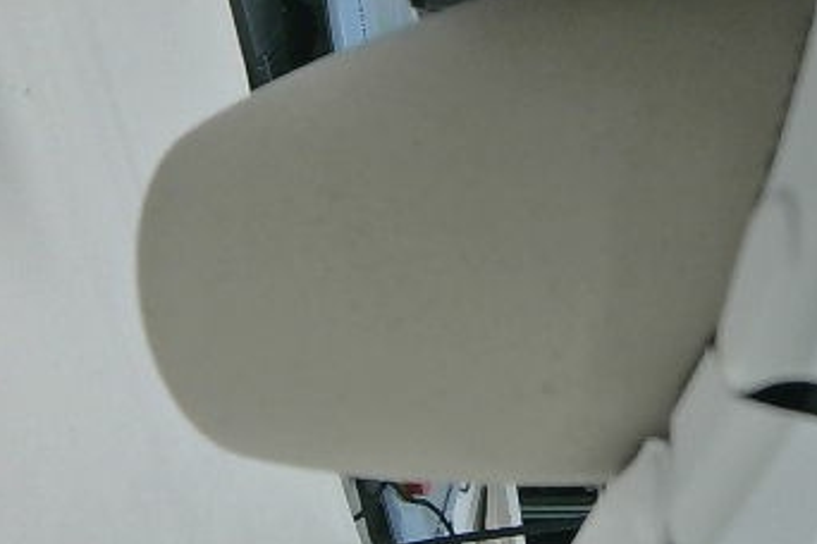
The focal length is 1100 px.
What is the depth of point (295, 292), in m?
0.121
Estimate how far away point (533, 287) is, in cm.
11.0
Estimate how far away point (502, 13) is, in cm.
11.9
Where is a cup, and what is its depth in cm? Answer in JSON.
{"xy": [467, 244], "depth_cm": 11.2}
